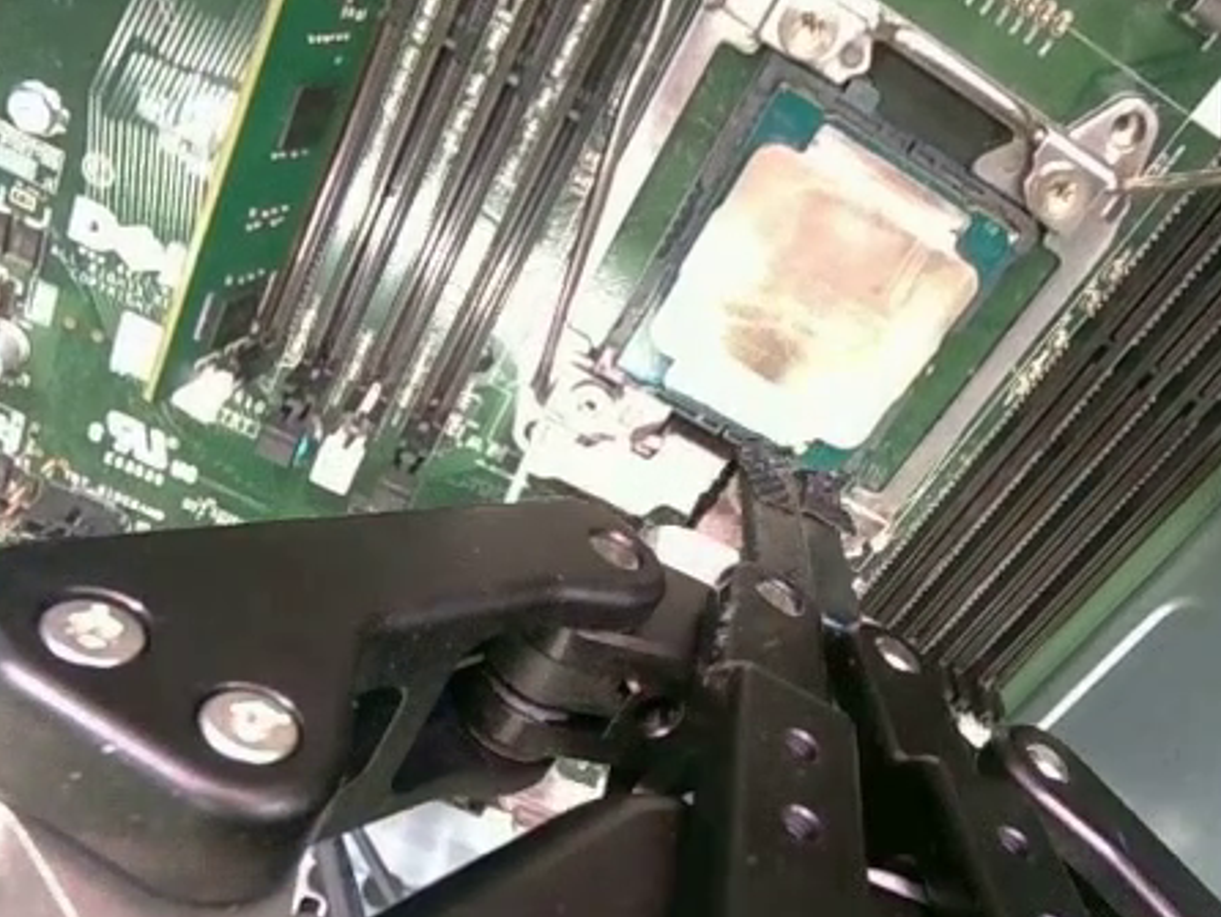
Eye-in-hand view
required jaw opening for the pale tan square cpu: 4.3 centimetres.
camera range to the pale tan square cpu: 17.5 centimetres.
